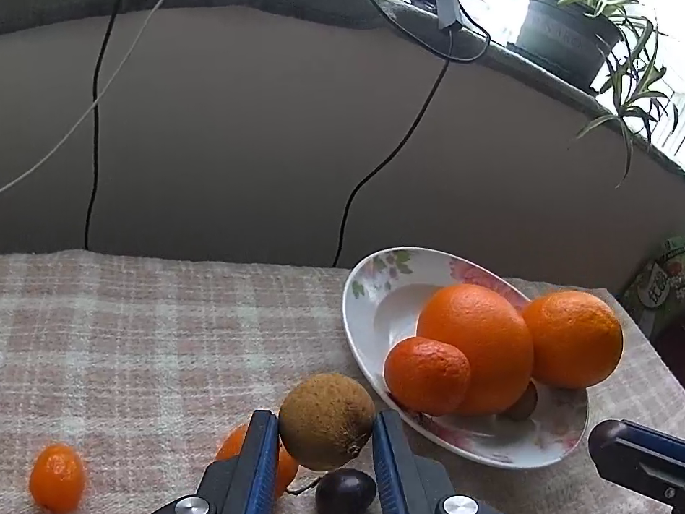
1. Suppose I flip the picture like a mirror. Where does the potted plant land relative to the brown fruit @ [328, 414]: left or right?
Left.
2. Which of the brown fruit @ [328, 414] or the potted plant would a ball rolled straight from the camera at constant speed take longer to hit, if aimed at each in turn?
The potted plant.
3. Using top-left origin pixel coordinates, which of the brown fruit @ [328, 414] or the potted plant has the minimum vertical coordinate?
The potted plant.
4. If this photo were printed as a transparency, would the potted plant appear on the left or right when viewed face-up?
Right.
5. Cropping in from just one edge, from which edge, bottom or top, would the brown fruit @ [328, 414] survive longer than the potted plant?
Top.
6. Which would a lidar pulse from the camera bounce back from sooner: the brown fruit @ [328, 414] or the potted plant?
The brown fruit.
